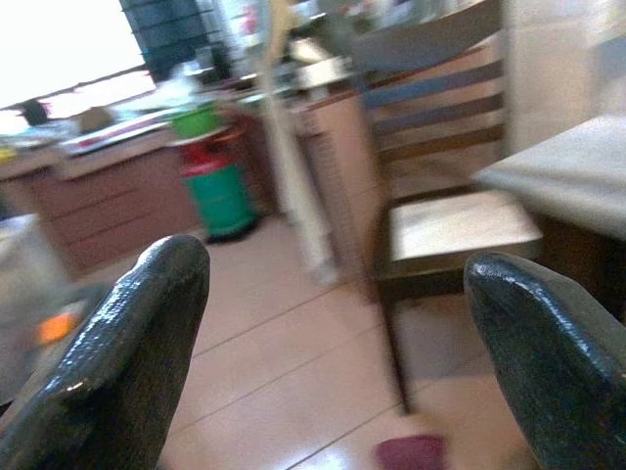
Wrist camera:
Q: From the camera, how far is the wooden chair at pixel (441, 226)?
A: 35.1 inches
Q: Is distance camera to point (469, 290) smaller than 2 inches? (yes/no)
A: No
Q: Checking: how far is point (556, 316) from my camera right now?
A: 2.7 inches
